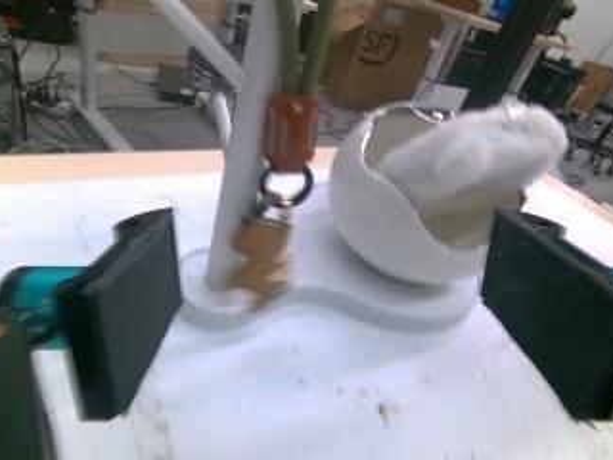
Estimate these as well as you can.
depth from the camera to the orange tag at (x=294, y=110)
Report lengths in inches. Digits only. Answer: 6.8
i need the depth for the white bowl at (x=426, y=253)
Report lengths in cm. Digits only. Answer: 25.2
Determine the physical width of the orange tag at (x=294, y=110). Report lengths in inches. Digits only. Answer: 0.8
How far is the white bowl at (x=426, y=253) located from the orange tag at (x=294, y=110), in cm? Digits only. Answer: 13.0
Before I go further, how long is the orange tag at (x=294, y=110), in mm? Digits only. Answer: 34
